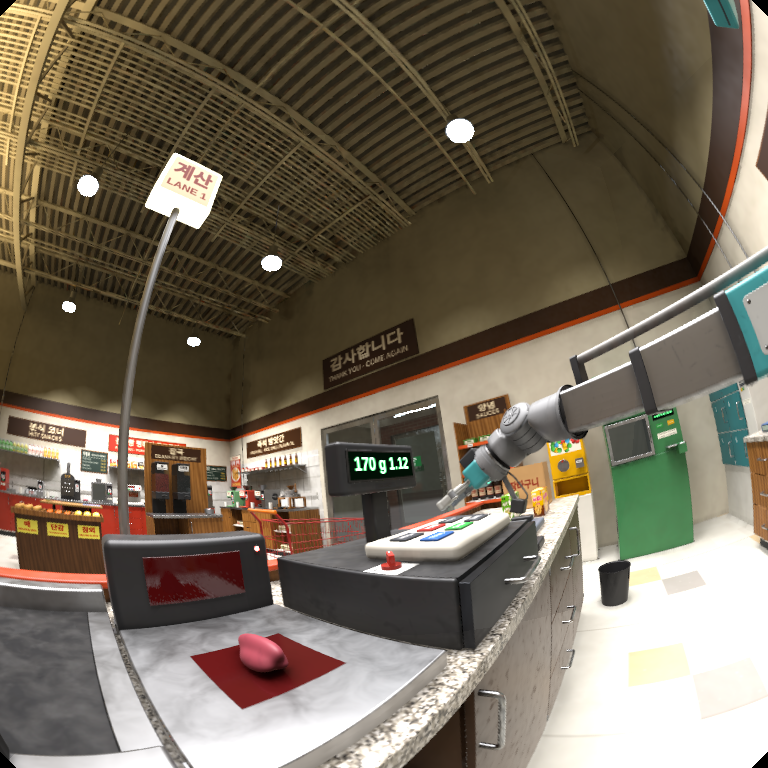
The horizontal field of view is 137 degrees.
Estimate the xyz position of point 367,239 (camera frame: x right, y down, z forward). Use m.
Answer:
(-0.319, -2.796, 5.770)

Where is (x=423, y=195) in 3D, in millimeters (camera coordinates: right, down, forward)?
(677, -3229, 4812)

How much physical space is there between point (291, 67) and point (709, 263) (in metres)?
5.22

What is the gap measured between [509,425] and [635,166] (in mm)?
4738

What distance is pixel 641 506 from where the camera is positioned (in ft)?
6.77

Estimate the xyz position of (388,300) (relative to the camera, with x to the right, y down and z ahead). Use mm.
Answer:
(75, -1385, 5193)

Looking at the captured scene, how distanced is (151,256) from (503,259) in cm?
651.8

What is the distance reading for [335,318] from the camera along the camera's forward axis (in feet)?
19.53

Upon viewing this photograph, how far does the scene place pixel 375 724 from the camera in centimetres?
19.3

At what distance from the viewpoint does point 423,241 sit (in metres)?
4.96

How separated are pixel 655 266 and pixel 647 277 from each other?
21.4 centimetres

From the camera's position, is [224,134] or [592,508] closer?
[592,508]

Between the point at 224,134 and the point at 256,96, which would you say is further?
the point at 224,134

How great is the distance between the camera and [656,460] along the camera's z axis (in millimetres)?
2063

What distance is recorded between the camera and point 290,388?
6447mm

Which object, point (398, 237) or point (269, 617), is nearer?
point (269, 617)

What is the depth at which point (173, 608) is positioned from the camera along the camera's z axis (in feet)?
1.24

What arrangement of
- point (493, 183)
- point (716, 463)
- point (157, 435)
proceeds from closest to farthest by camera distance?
point (716, 463) < point (493, 183) < point (157, 435)

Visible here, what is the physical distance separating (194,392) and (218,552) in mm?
8317

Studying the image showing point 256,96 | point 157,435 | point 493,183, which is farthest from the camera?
point 157,435

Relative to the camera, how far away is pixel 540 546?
2.594 feet

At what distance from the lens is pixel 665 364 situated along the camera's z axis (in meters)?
0.25

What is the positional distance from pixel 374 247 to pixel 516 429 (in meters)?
5.85
